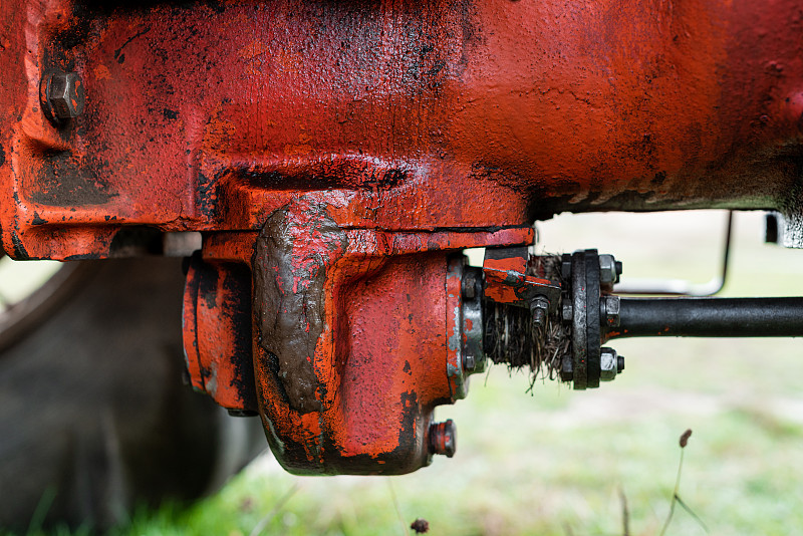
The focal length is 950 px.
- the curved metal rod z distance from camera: 1091 millimeters
